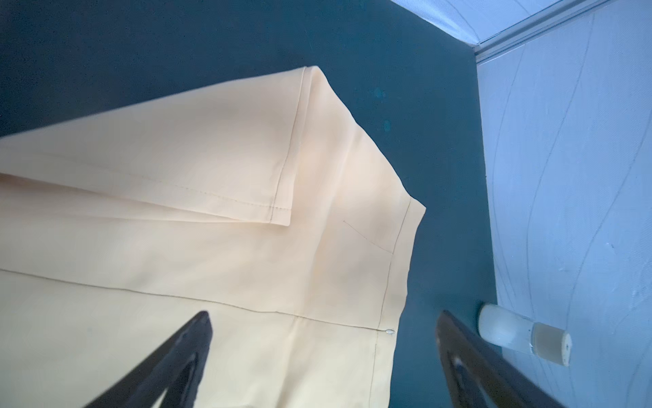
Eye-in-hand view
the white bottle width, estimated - 52 millimetres
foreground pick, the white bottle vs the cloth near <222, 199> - The cloth
